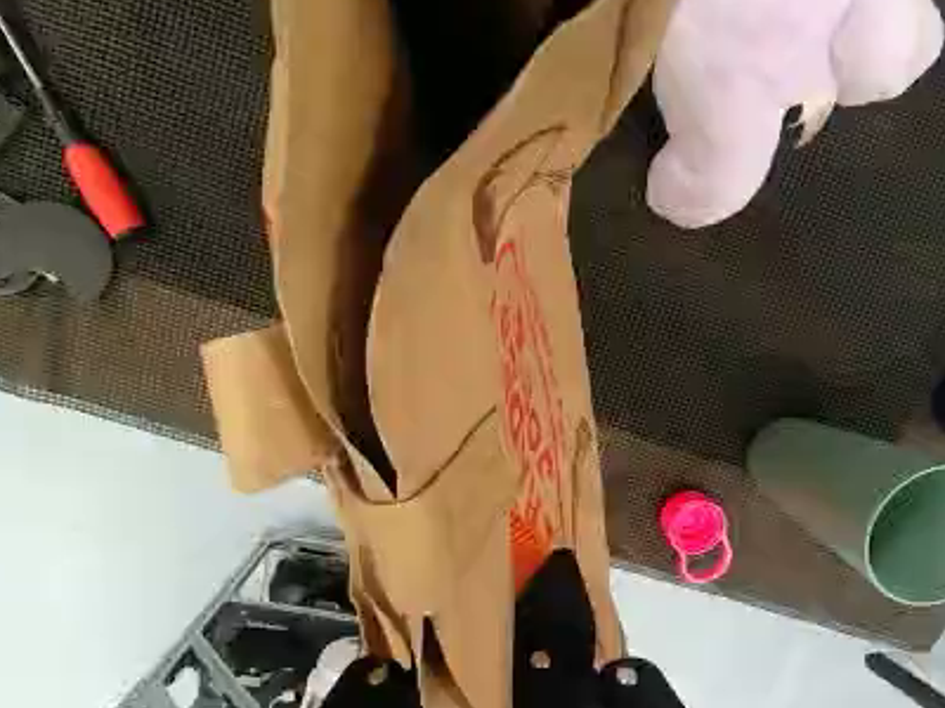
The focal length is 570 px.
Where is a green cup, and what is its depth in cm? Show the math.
Pixel: (915, 520)
Opposite edges: (856, 568), (891, 445)
Apparent size = sqrt((891 - 856)^2 + (568 - 445)^2) = 128 px
Physical size ≈ 8.1 cm
Depth = focal length * physical size / apparent size = 570 * 8.1 / 128 = 36.1 cm
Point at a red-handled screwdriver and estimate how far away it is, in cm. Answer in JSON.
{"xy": [107, 199], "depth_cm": 39.2}
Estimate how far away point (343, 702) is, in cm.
11.8
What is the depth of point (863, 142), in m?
0.440
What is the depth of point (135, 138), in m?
0.406
